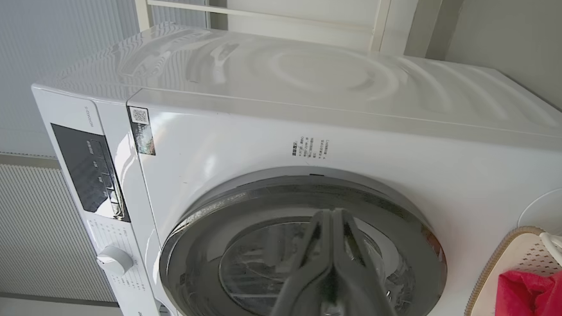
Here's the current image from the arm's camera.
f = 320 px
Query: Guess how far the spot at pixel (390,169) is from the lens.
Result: It's roughly 41.9cm from the lens.
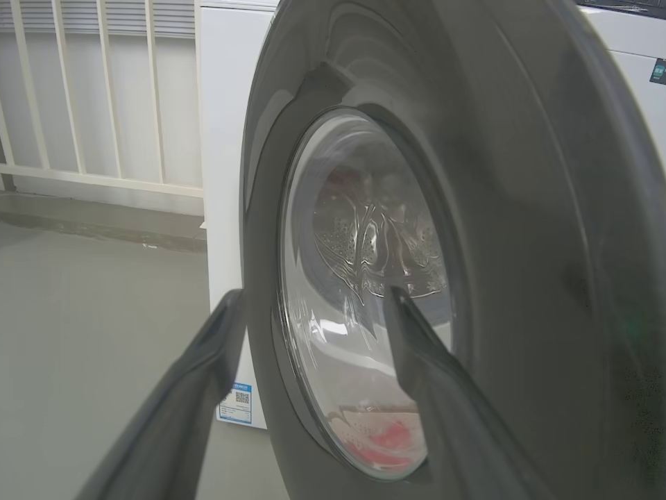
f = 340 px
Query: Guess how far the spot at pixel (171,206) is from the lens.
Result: It's roughly 152.2cm from the lens.
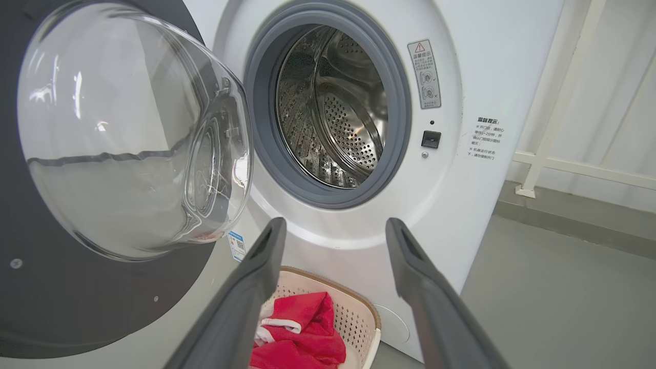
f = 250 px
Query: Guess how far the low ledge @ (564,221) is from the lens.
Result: It's roughly 92.0cm from the lens.
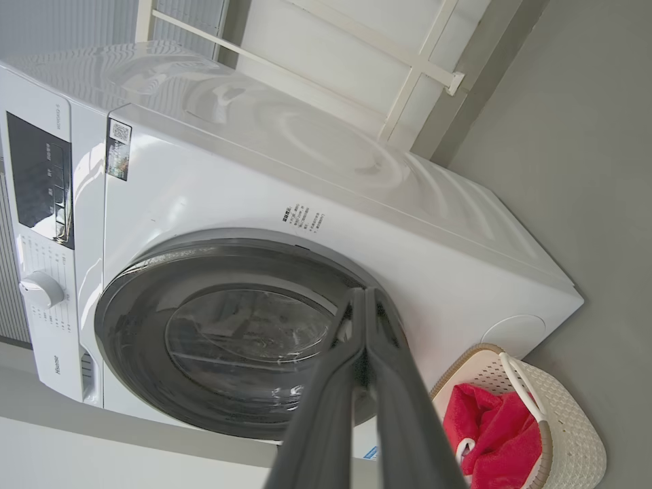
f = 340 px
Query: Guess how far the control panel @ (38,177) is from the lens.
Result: It's roughly 42.5cm from the lens.
